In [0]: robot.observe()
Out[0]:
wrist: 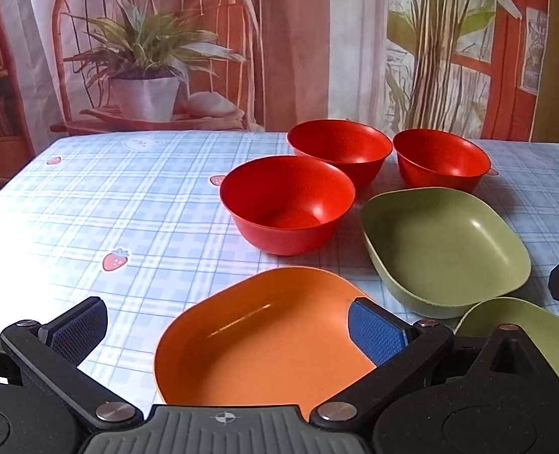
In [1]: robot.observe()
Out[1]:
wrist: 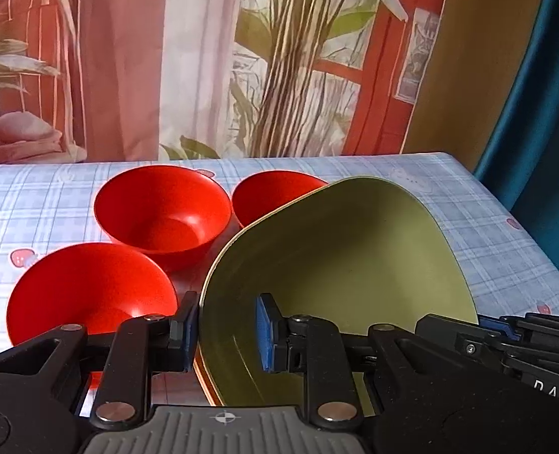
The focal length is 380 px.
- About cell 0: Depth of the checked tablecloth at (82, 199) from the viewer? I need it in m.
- about 0.389 metres
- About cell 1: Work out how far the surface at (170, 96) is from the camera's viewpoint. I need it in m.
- about 0.466 metres
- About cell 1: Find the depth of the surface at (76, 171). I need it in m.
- about 0.386 metres
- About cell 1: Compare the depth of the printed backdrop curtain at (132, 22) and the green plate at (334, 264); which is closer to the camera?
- the green plate
